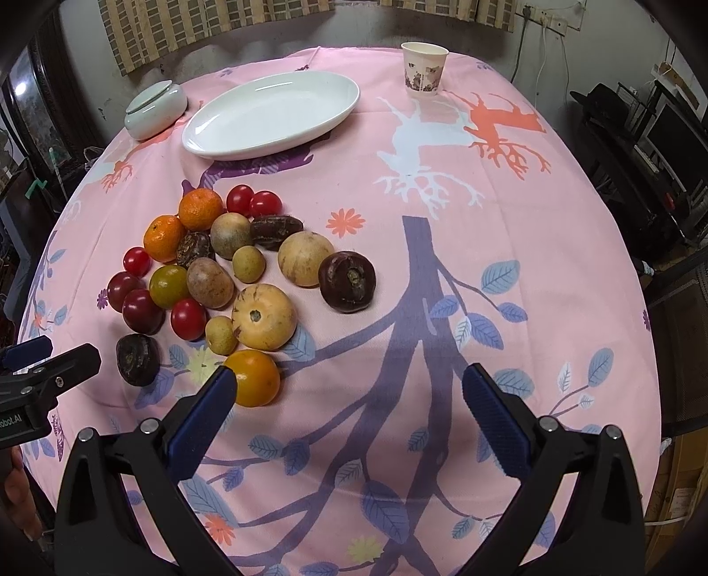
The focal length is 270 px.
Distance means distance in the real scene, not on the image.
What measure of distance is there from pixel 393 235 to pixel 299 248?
83 mm

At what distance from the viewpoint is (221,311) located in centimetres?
20.4

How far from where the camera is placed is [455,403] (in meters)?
0.165

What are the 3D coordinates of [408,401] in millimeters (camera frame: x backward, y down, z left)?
(-168, 74, -38)

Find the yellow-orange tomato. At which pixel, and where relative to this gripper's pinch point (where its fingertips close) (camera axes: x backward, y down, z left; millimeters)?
[253, 377], offset (-24, 17, 61)

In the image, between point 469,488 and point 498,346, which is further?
point 498,346

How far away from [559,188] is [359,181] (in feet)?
0.788

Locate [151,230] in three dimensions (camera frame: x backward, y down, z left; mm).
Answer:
(-203, -56, 190)

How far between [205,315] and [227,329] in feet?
0.113

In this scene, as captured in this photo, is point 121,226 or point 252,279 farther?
point 121,226

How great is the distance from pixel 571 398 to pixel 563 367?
2.7cm

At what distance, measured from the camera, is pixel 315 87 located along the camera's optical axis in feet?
1.132

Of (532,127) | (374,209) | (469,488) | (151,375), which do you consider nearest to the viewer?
(469,488)

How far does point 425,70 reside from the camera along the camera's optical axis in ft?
0.964

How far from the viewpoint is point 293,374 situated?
0.182 meters

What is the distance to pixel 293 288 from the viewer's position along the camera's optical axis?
0.210 meters

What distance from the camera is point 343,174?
26.5 cm

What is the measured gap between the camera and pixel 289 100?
0.341 meters
